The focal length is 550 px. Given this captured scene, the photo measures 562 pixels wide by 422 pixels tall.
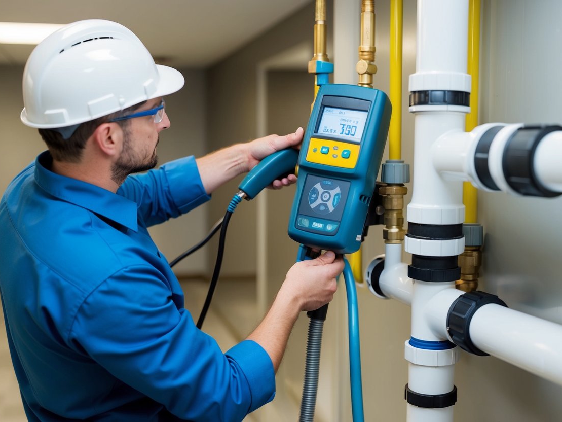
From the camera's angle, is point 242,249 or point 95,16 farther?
point 242,249

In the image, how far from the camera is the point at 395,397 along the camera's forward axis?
110 centimetres

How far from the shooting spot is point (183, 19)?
5.69 feet

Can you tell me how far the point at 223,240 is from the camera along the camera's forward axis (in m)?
1.01

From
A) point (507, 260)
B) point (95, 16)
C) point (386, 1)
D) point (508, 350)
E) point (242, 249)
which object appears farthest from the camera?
point (242, 249)

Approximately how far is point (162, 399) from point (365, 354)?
1.90 feet

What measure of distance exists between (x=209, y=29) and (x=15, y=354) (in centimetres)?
131

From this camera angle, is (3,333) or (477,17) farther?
(3,333)

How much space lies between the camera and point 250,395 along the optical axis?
786 mm

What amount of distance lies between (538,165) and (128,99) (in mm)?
556

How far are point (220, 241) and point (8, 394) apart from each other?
1.67 meters

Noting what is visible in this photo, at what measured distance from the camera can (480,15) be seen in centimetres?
81

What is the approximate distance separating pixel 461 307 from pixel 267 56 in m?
1.34

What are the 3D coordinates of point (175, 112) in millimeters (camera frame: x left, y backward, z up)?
(598, -3142, 559)

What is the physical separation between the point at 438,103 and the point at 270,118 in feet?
3.86

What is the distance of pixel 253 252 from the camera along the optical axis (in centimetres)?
212

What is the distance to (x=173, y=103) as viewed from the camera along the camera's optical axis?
10.3 feet

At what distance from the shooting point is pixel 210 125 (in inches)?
121

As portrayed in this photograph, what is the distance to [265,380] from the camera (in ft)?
2.62

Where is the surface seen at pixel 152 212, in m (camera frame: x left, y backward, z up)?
(0.27, -1.17, 0.00)

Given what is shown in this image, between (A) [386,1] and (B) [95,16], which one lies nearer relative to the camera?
(A) [386,1]

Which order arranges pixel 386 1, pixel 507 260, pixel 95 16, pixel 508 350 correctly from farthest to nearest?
pixel 95 16
pixel 386 1
pixel 507 260
pixel 508 350

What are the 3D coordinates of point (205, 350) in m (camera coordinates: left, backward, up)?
(0.10, -0.76, -0.19)
